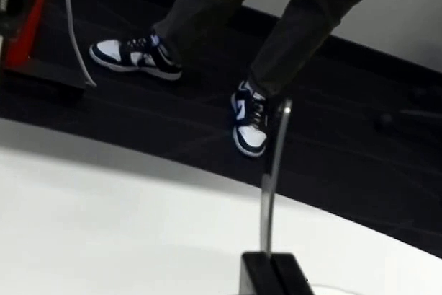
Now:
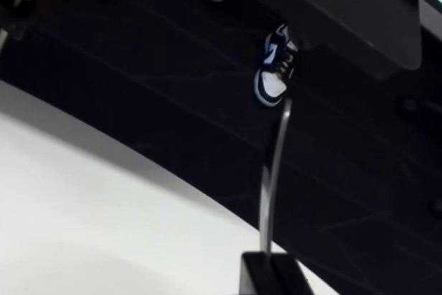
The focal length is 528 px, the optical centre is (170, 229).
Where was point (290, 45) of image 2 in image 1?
[256, 95]
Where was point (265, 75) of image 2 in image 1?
[243, 129]
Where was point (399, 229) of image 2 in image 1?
[426, 234]
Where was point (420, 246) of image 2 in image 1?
out of view
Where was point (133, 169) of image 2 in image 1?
[170, 177]
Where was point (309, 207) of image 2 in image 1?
hidden
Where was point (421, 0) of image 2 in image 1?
out of view
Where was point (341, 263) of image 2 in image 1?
hidden
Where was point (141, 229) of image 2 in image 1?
[201, 236]
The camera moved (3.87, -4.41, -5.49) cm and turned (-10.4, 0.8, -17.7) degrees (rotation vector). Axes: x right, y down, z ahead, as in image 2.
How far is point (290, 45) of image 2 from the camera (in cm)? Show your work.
Match in image 1: (256, 95)
Lens distortion: small
Corrected for the turn = (256, 95) rotated by (10.4, -0.8, 17.7) degrees = (307, 23)
Parallax in y = 23 - 45 = -22 px
Pixels from centre = 23 - 229 = -206 px
Depth = (focal length · move down - pixels from centre · move ahead) / parallax = (528 · (-4.41) - (-206) · (-5.49)) / (-22) = (-2328.48 - 1130.94) / (-22) = -3459.42 / (-22) = 157.2 cm
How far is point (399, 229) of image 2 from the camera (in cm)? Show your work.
Match in image 1: (426, 234)
Lens distortion: small
Corrected for the turn = (426, 234) rotated by (10.4, -0.8, 17.7) degrees = (418, 216)
Parallax in x = 418 - 399 = 19 px
Pixels from centre = 418 - 170 = 248 px
Depth = (focal length · move right - pixels from centre · move ahead) / parallax = (528 · 3.87 - 248 · (-5.49)) / 19 = (2043.36 - (-1361.52)) / 19 = 3404.88 / 19 = 179.2 cm
